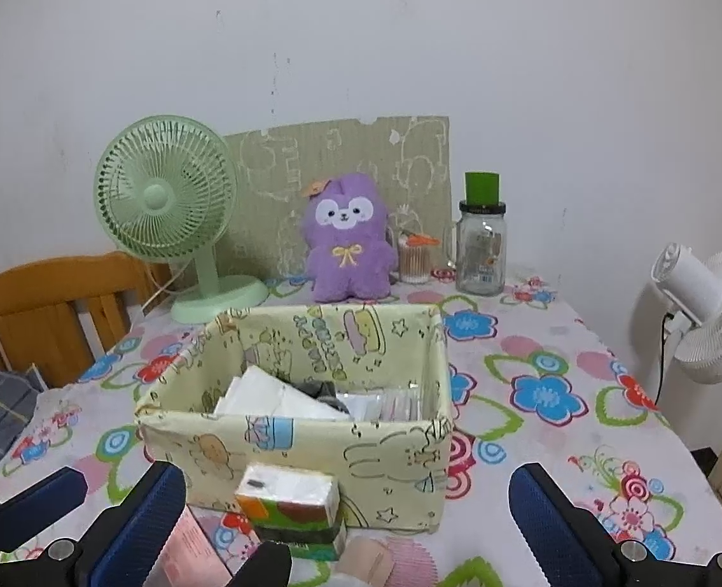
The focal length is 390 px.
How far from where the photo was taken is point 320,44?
0.584m

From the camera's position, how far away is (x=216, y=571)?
0.612ft

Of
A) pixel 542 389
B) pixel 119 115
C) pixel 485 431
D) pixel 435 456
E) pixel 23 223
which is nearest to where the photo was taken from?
pixel 435 456

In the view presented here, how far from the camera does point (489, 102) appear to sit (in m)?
0.610

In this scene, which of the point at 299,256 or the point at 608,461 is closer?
the point at 608,461

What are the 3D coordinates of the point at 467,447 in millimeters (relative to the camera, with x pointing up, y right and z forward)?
(-123, 88, 294)

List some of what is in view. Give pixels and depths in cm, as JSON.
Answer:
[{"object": "wooden chair", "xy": [44, 307], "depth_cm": 73.5}, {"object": "pink slip", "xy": [194, 561], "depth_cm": 19.0}, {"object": "purple plush toy", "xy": [347, 240], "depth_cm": 58.7}, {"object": "mint-green desk fan", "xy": [165, 198], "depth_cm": 46.0}, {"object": "flowered tablecloth", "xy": [541, 396], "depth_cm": 34.6}, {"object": "fabric storage box", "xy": [299, 459], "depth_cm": 19.9}]

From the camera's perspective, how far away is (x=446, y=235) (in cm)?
70.2

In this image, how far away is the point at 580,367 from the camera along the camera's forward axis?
384 millimetres

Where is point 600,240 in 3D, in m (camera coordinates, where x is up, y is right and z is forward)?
(0.124, 0.481, 0.682)

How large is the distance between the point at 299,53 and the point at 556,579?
0.734 meters

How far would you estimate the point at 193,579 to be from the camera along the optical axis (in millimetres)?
179

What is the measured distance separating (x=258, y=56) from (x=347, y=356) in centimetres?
57.0

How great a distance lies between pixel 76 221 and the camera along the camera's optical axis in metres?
0.691

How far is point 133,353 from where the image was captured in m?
0.497

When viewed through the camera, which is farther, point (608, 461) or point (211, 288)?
point (211, 288)

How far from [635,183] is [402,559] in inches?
31.22

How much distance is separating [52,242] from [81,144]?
0.804ft
